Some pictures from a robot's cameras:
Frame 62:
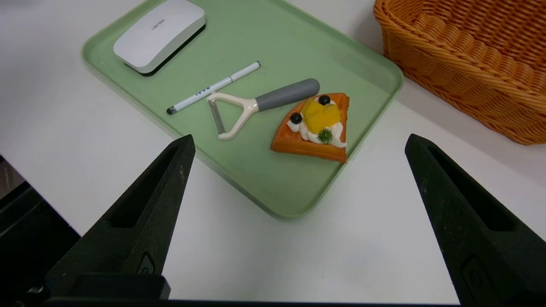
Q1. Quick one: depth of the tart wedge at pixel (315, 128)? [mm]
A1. about 291mm

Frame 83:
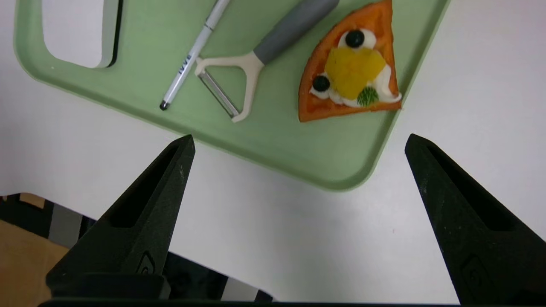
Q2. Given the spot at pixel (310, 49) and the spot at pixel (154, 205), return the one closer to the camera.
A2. the spot at pixel (154, 205)

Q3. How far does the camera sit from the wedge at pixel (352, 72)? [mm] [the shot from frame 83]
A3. about 197mm

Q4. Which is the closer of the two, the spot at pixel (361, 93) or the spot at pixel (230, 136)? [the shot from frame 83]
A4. the spot at pixel (361, 93)

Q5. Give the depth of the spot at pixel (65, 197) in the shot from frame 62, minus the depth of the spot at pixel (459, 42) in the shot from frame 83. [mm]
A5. 73mm

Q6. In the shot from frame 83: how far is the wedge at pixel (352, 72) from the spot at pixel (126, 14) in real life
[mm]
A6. about 225mm

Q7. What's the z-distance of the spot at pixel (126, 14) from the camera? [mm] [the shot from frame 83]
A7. about 266mm

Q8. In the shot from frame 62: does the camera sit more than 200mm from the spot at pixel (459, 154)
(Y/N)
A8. Y

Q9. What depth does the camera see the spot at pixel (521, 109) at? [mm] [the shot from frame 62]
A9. about 298mm

